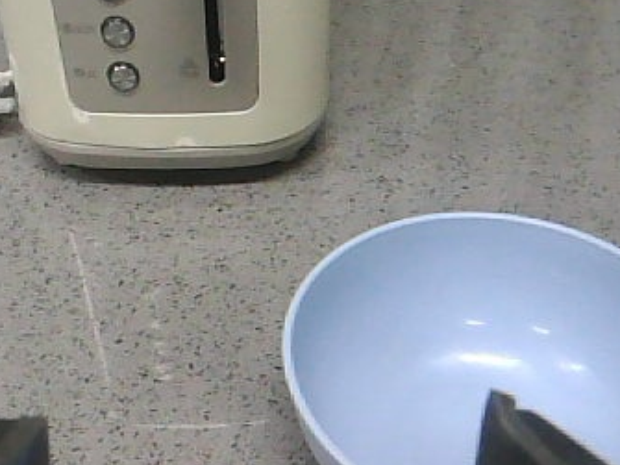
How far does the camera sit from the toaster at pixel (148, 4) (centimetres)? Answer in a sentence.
From where the picture was taken, the toaster at pixel (148, 4) is about 36.5 cm away.
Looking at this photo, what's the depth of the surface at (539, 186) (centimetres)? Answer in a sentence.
The distance from the camera to the surface at (539, 186) is 43.7 cm.
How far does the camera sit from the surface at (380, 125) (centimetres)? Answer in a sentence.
The depth of the surface at (380, 125) is 47.5 cm.
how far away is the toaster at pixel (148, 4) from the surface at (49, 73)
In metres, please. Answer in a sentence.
The segment joining the surface at (49, 73) and the toaster at pixel (148, 4) has a length of 0.058 m.
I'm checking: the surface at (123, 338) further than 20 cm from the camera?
yes
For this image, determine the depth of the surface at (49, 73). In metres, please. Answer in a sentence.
The z-distance from the camera to the surface at (49, 73) is 0.389 m.
